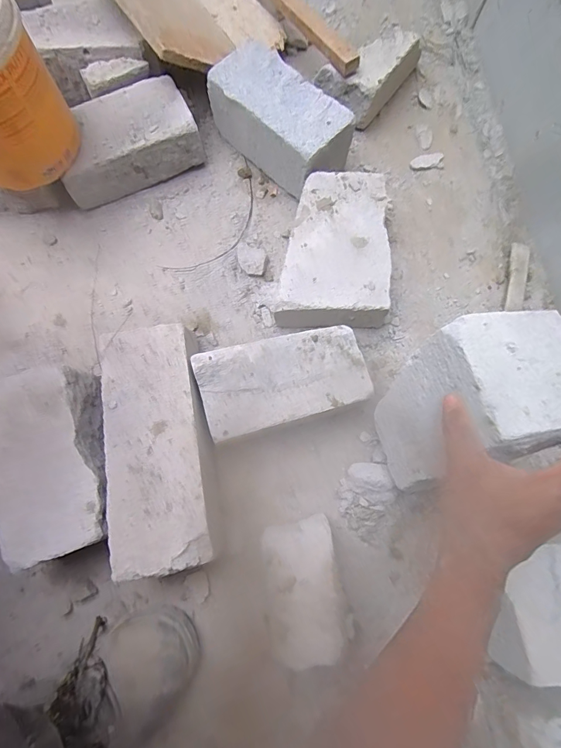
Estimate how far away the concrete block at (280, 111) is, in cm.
57.7
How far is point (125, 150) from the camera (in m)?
0.533
